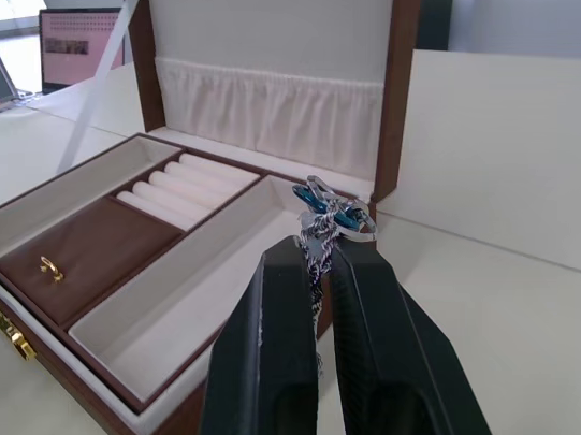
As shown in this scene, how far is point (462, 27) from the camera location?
2.532 ft

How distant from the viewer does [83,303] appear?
19.1cm

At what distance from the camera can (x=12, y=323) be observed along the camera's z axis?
200 mm

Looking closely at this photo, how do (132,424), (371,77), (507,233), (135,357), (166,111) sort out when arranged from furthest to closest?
(166,111) → (507,233) → (371,77) → (135,357) → (132,424)

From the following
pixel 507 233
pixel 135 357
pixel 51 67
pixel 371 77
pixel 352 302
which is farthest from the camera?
pixel 51 67

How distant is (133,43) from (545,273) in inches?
13.37

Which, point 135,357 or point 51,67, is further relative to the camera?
point 51,67

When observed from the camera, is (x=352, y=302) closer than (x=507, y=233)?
Yes

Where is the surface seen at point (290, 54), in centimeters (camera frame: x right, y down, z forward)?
(0.0, -10.5, 26.8)

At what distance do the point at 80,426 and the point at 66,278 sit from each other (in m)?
0.073

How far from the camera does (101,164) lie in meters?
0.330

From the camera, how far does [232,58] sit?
29.9 cm

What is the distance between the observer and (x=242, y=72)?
29.4 centimetres

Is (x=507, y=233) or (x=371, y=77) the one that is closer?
(x=371, y=77)

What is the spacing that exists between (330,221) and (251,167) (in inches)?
7.44

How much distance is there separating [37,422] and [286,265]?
0.663 ft

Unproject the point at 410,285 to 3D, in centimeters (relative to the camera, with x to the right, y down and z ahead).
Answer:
(7.3, 4.1, 25.4)

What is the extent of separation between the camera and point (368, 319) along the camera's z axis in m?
0.067

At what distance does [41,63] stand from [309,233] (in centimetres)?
135.3

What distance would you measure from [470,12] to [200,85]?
65.3cm

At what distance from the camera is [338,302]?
82 millimetres

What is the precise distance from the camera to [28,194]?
29.2cm

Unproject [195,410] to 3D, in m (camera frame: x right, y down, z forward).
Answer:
(-0.037, 0.075, 0.161)
